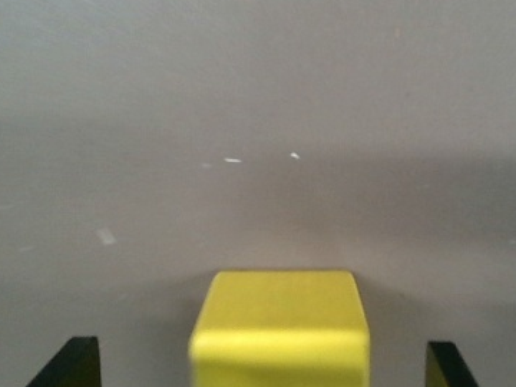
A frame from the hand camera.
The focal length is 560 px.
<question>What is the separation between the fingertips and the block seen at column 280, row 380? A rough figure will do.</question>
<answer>Something like 0.02 metres.</answer>
